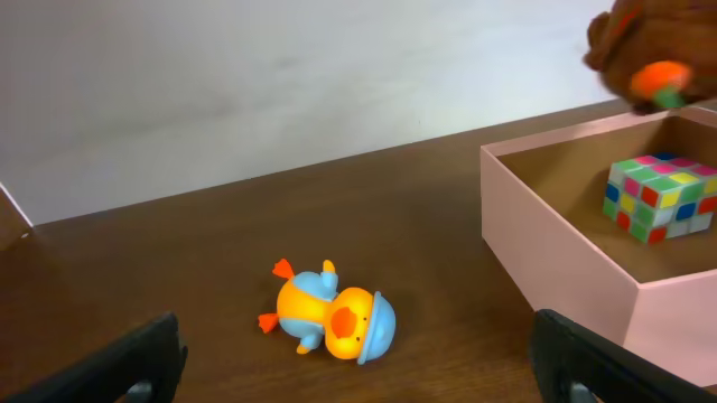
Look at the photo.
Question: Please determine how far apart the spot at pixel (x=317, y=354) and the box at pixel (x=560, y=242) are. (in cm)
Answer: 20 centimeters.

Question: How far is the spot at pixel (x=234, y=236) from where the picture was taken in cm?
Answer: 47 centimeters.

Question: Range to the plush at pixel (x=649, y=50) in cm?
Answer: 20 centimeters.

Question: What is the distance between the plush at pixel (x=649, y=50) and the spot at pixel (x=37, y=281), measured point to point in cm?
Answer: 67 centimeters.

